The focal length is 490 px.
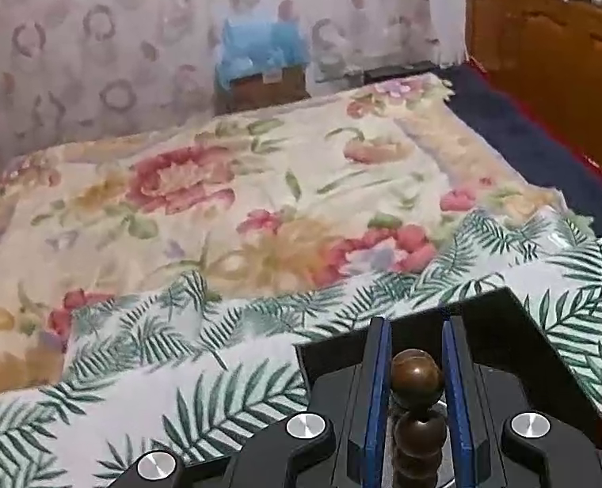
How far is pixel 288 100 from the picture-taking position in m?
1.80

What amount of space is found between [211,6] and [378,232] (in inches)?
56.58

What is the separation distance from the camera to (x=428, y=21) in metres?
1.97

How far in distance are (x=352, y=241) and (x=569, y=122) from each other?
4.066 feet

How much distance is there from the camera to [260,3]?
184.8cm

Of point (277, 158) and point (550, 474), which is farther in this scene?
point (277, 158)

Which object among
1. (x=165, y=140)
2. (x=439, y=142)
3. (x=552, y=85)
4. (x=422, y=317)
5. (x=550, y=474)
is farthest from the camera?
(x=552, y=85)

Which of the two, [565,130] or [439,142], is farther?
[565,130]

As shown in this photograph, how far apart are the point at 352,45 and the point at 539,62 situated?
0.81 m

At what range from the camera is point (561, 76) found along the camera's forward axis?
1.53m

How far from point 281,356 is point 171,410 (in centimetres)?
8.4

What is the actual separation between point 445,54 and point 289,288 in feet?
5.90

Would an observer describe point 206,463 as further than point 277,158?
No

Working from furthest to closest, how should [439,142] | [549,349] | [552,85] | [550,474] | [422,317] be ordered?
[552,85] > [439,142] > [422,317] > [549,349] > [550,474]

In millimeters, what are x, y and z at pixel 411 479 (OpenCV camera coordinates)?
(28, 68, 126)

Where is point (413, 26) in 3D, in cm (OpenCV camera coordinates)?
(47.1, -97.2, 197.5)

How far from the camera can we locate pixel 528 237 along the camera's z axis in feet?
2.46

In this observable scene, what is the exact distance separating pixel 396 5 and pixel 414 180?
1.31 meters

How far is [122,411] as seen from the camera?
30.3 centimetres

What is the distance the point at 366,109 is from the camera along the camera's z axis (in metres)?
1.27

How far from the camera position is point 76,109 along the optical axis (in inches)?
74.03

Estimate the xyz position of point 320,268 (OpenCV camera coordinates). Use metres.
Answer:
(0.031, 0.040, 0.800)

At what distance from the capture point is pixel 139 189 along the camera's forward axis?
111.3 cm
